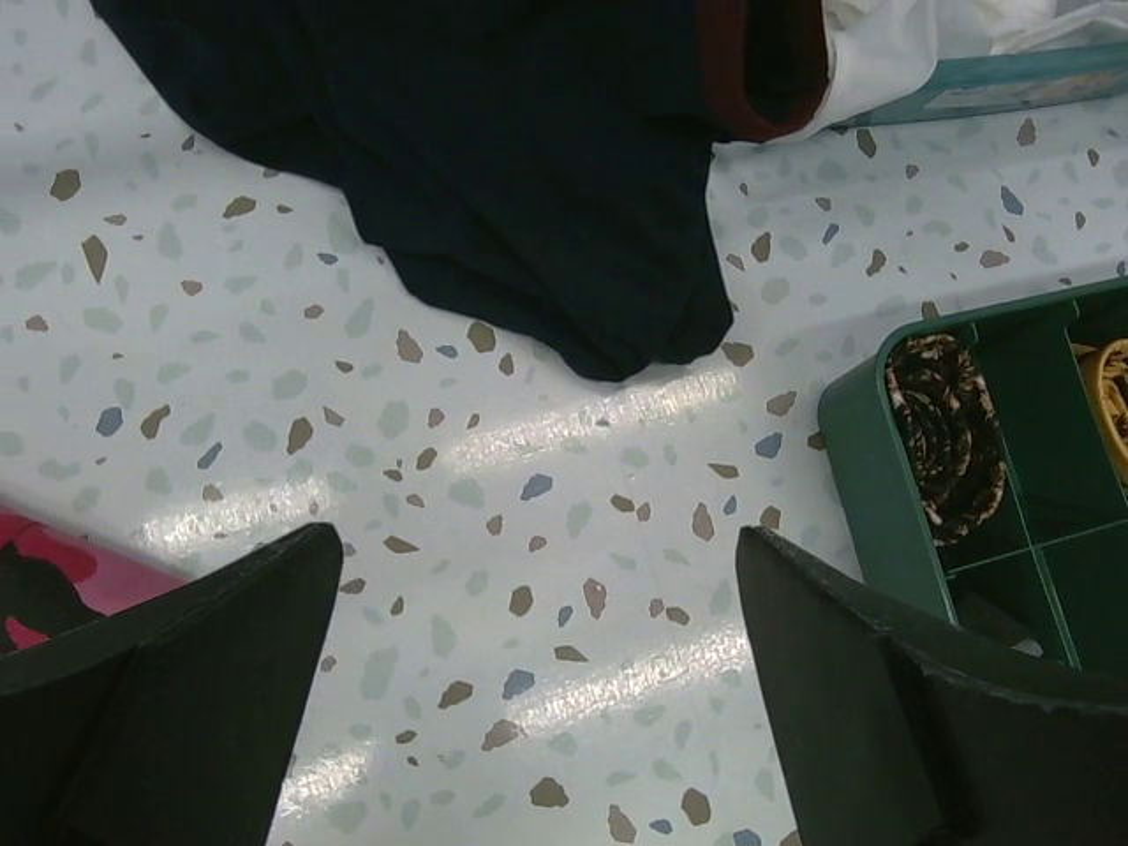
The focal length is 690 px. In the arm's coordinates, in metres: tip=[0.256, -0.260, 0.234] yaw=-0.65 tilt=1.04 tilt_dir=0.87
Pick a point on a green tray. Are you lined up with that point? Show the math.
Green tray: at (873, 415)
Going straight down, the gripper lands at: (515, 555)
Gap right in the picture ~ 0.167 m
Gap up in the picture ~ 0.065 m
Picture right, in the arm's axes = (cos(yaw), sin(yaw)) = (cos(-0.65), sin(-0.65)) = (0.796, -0.605)
Picture up, in the arm's axes = (-sin(yaw), cos(yaw)) = (0.605, 0.796)
Move = gap right * picture right + gap up * picture up = 0.167 * (0.796, -0.605) + 0.065 * (0.605, 0.796) = (0.172, -0.049) m
New position = tip + move = (0.256, -0.260) + (0.172, -0.049) = (0.428, -0.309) m
Distance to move = sqrt(0.172**2 + (-0.049)**2) = 0.179 m
Lined up (within 0.02 m)? 0.179 >= 0.02, so no
